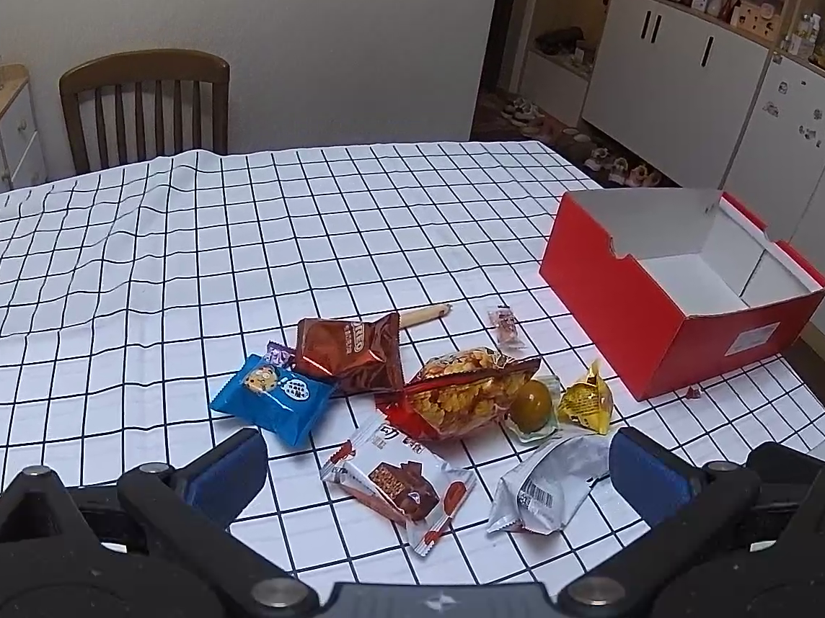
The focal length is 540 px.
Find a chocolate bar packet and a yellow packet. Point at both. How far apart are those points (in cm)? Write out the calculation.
Chocolate bar packet: at (400, 484), depth ≈ 34.4 cm
Yellow packet: at (586, 401), depth ≈ 41.5 cm
Gap in the image plane ≈ 14.9 cm
Depth gap = 41.5 − 34.4 = 7.1 cm
Total distance = √(gap in the image plane² + depth gap²) = √(14.9² + 7.1²) = 16.5 cm
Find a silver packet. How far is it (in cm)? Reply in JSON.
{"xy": [546, 485], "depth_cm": 36.7}
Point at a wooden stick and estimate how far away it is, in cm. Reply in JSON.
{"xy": [424, 316], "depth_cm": 50.9}
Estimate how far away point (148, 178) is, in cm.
62.7
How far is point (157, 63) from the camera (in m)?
1.017
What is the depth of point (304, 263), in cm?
55.0
